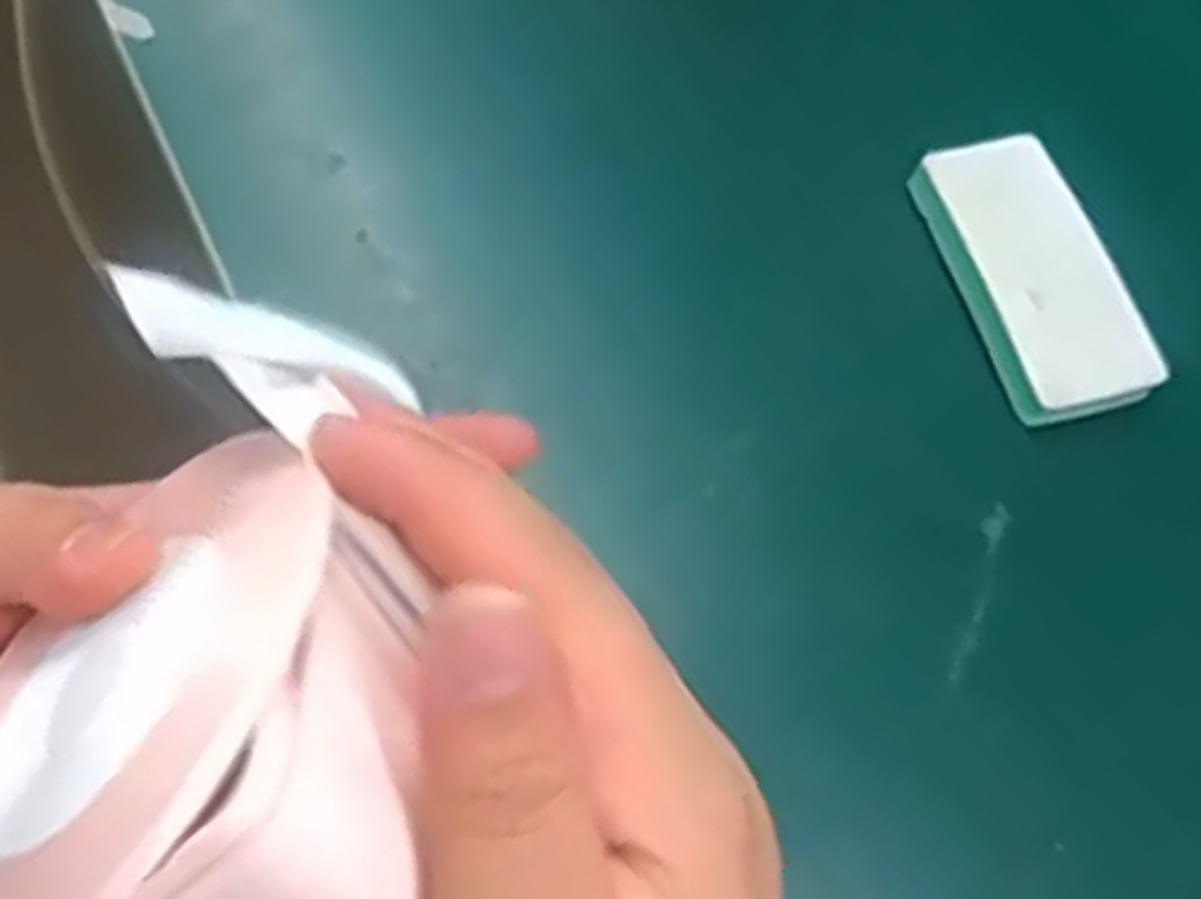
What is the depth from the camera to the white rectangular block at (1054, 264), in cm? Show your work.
Opposite edges: (967, 146), (1101, 413)
True span parallel to the image plane ~ 9.1 cm
Span in the image = sqrt((1101 - 967)**2 + (413 - 146)**2) = 299 px
Focal length ~ 1400 px
Distance from the camera = focal length * true span / span in the image = 1400 * 9.1 / 299 = 42.6 cm
